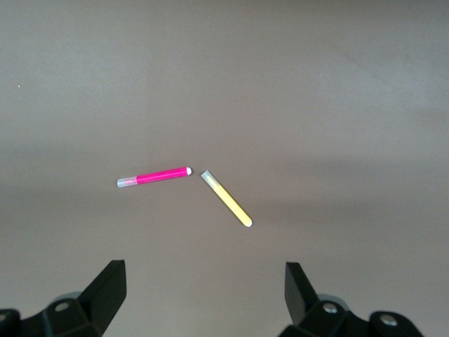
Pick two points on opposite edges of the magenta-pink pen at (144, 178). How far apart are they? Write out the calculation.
Real span ≈ 13.9 cm
Endpoints: (117, 184), (191, 170)
Span in pixels = √((191 − 117)² + (184 − 170)²) = 75 px
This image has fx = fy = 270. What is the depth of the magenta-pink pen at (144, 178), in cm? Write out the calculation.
Depth = focal length × real span ÷ span in pixels = 270 × 13.9 ÷ 75 = 50.0 cm
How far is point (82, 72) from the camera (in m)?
0.451
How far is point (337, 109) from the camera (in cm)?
47.4
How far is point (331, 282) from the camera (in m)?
0.548
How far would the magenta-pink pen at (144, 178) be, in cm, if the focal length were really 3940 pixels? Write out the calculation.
Depth = focal length × real span ÷ span in pixels = 3940 × 13.9 ÷ 75 = 730.2 cm
